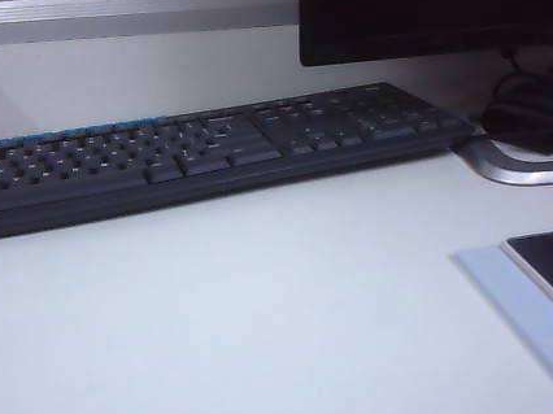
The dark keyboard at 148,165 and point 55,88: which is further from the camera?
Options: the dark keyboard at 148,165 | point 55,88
point 55,88
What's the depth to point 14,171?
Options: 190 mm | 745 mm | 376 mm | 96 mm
376 mm
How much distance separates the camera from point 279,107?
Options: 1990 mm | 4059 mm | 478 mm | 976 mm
478 mm
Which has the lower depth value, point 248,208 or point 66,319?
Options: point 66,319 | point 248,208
point 66,319
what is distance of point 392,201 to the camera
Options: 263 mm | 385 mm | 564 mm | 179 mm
385 mm
